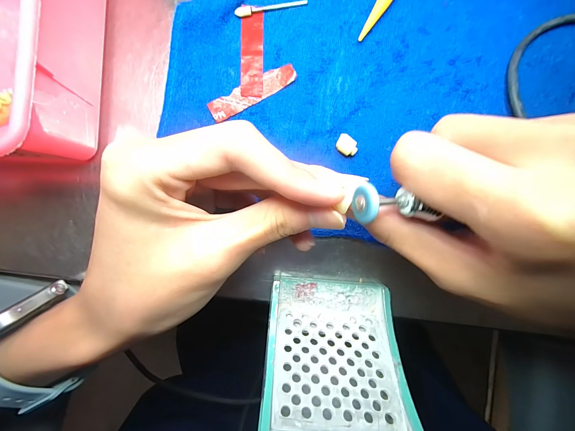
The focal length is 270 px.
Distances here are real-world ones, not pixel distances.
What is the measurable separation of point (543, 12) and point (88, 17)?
28.5 cm

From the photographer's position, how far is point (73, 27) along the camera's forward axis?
0.461 feet

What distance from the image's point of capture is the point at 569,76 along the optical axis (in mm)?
180

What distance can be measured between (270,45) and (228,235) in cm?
13.2

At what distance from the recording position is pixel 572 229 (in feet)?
0.225

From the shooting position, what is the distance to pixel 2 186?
0.809 ft

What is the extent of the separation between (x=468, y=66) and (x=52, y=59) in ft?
0.773

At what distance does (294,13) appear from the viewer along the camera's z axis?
17.5 centimetres

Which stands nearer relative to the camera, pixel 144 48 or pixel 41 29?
pixel 41 29

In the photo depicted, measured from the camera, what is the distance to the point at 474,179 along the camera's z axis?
0.084m

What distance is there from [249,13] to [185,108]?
0.073 m

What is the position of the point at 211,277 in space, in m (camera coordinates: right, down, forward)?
(-0.032, 0.026, 0.115)

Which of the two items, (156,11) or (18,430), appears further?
(18,430)

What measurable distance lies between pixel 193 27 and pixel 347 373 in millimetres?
220

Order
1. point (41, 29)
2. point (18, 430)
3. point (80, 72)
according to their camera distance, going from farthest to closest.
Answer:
point (18, 430)
point (80, 72)
point (41, 29)

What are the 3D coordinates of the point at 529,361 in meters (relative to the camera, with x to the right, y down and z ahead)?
(0.177, 0.107, 0.198)

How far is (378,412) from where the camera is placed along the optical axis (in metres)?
0.130

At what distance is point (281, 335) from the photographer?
15.6cm

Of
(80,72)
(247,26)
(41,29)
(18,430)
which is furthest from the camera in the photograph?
(18,430)

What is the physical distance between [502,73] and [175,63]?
8.33 inches

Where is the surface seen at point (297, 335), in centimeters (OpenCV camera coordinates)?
(0.6, 7.0, 15.8)

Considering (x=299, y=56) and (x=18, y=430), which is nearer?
(x=299, y=56)

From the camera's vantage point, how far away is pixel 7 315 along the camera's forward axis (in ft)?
0.432
